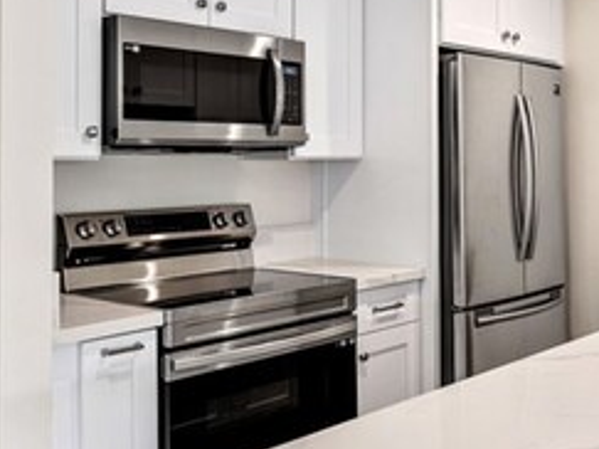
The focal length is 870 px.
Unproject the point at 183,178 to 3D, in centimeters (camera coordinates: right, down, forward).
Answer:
(-41, -18, 335)

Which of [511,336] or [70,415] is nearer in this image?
[70,415]

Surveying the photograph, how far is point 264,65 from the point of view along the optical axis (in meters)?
3.11

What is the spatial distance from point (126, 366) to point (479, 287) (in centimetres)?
144

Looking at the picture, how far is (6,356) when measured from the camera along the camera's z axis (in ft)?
7.35

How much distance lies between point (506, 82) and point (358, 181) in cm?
74

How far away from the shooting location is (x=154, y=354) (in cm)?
258

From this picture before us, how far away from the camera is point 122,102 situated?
274 cm

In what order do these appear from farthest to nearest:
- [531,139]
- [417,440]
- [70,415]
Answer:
[531,139]
[70,415]
[417,440]

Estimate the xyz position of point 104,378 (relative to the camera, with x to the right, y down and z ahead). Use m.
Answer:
(-0.49, 0.40, 2.50)

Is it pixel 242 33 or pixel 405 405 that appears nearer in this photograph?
pixel 405 405

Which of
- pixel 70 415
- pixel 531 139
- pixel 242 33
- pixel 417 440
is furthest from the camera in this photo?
pixel 531 139

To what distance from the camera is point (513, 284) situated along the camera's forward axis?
3558 mm

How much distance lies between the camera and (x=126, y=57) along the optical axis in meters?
2.74

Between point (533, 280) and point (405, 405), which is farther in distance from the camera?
point (533, 280)

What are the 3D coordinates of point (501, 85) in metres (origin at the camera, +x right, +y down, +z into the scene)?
(0.83, -0.57, 3.48)

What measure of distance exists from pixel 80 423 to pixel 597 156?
2499 millimetres

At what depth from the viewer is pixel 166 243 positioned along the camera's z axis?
10.5 feet

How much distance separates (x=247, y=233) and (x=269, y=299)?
713mm

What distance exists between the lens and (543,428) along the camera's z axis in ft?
4.29

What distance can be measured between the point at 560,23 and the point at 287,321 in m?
2.05

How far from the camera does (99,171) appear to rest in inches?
123

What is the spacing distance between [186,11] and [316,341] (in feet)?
3.80
